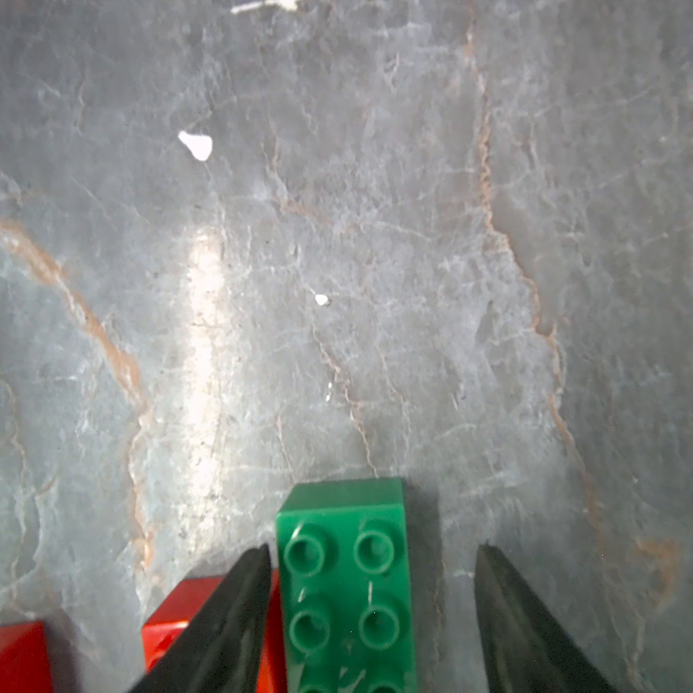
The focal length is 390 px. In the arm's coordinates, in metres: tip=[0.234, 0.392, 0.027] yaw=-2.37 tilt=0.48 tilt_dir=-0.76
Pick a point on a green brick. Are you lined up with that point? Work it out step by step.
Green brick: pixel (345, 599)
Where the gripper would land: (377, 567)
Gap right in the picture ≈ -0.007 m
Gap up in the picture ≈ -0.003 m
Picture right, in the arm's axes = (cos(yaw), sin(yaw)) = (cos(-2.37), sin(-2.37)) = (-0.717, -0.697)
Picture up, in the arm's axes = (-sin(yaw), cos(yaw)) = (0.697, -0.717)
Move = gap right × picture right + gap up × picture up = -0.007 × (-0.717, -0.697) + (-0.003) × (0.697, -0.717) = (0.003, 0.007) m
Goal = tip + move = (0.234, 0.392) + (0.003, 0.007) = (0.237, 0.399) m
Length of the move = √(0.003² + 0.007²) = 0.008 m
Lined up (within 0.02 m)? 0.008 < 0.02, so yes
